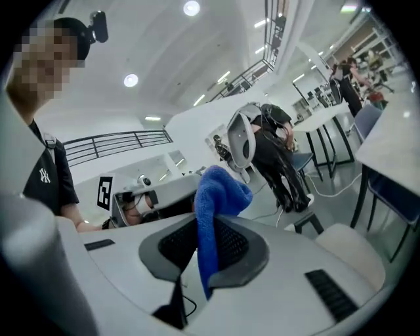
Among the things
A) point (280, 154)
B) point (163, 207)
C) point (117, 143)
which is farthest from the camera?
point (117, 143)

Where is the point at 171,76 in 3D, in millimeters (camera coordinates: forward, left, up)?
(3671, 1834, 4356)

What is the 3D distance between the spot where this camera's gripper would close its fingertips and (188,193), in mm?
33

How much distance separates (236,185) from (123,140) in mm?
4074

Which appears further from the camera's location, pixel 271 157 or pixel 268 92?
pixel 268 92

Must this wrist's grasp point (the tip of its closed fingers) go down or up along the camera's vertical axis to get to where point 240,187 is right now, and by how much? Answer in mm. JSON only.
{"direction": "up", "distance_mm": 27}

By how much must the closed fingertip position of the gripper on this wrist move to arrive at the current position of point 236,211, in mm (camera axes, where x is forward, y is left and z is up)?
(5, -40, -2)

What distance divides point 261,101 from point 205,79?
13.315ft

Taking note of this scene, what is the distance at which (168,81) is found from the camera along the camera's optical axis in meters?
3.840

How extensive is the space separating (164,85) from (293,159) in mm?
6021

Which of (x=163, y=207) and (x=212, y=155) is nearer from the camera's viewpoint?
(x=163, y=207)

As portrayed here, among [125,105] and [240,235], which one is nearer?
[240,235]

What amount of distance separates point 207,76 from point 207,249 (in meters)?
6.881

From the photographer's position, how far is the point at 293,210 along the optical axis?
989 mm

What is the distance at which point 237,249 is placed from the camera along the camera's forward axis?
6.3 cm

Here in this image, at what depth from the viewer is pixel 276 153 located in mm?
746

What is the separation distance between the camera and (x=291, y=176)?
0.764 meters

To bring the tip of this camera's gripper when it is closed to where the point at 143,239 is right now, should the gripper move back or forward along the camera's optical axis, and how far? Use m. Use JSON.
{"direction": "back", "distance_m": 0.056}

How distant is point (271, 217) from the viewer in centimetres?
119.7

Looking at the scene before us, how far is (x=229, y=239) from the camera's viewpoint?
0.236 ft

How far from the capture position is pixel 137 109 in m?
3.702

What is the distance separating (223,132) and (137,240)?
134.46 inches

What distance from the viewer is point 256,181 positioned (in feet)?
7.963

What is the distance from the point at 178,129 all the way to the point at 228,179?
14.541ft

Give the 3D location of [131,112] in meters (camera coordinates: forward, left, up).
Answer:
(3.489, 3.523, 2.423)

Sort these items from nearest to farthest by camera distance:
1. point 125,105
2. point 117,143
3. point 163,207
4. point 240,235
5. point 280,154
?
point 240,235 → point 163,207 → point 280,154 → point 117,143 → point 125,105

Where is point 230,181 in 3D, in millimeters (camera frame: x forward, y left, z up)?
(109, -24, -17)
